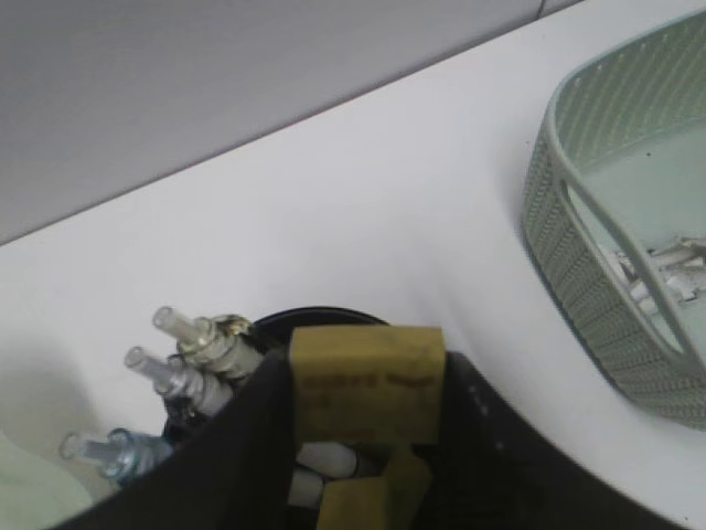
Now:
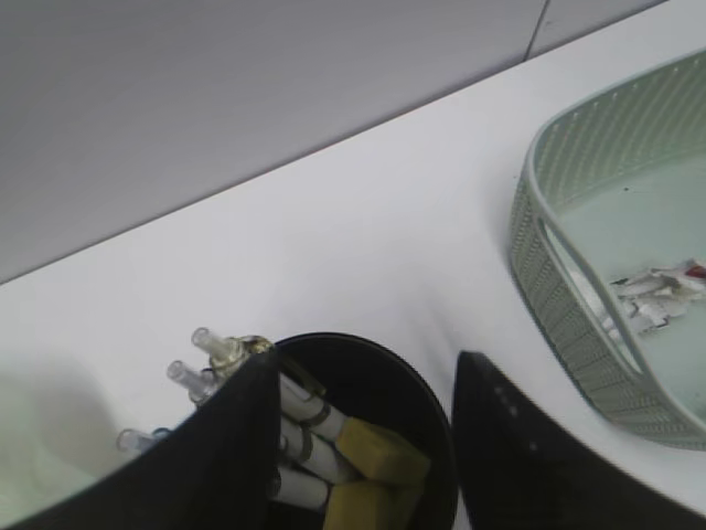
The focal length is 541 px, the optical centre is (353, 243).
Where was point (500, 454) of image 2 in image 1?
on the gripper
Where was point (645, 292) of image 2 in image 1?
[674, 262]
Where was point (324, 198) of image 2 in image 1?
[322, 168]
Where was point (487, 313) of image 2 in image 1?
[498, 289]
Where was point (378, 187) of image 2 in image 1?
[380, 156]
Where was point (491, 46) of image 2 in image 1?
[501, 2]
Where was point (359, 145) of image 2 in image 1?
[358, 111]
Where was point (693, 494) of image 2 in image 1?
out of view
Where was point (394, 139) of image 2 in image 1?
[396, 105]
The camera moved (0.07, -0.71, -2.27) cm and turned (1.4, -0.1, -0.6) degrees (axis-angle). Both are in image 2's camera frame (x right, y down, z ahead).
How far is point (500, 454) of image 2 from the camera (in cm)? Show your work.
Same point in image 1: it moves with the camera, so can't triangulate
Depth: about 8.7 cm
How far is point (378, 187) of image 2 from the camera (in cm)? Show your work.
Same point in image 1: (380, 156)
Lens distortion: small
Corrected for the turn = (380, 156) rotated by (-1.4, 0.1, 0.6) degrees = (382, 170)
Disparity in y = 170 - 187 = -17 px
Pixels from centre = 170 - 243 = -73 px
Depth = (focal length * move down - pixels from centre * move ahead) / disparity = (541 * (-0.71) - (-73) * (-2.27)) / (-17) = (-384.11 - 165.71) / (-17) = -549.82 / (-17) = 32.3 cm
